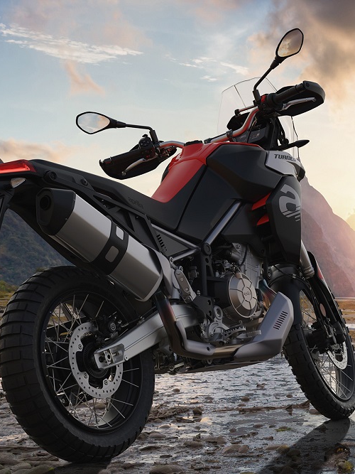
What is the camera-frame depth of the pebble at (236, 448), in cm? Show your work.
Edges: (224, 449), (249, 449)
Physical size parallel to the image plane ≈ 15.4 cm
Size in the image = 249 − 224 = 25 px
Focal length ≈ 570 px
Depth = focal length × physical size ÷ size in the image = 570 × 15.4 ÷ 25 = 351.1 cm
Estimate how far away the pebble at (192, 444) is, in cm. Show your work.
Edges: (183, 443), (202, 446)
Physical size parallel to the image plane ≈ 12.4 cm
Size in the image = √((202 − 183)² + (446 − 443)²) = 19 px
Depth = focal length × physical size ÷ size in the image = 570 × 12.4 ÷ 19 = 372.0 cm
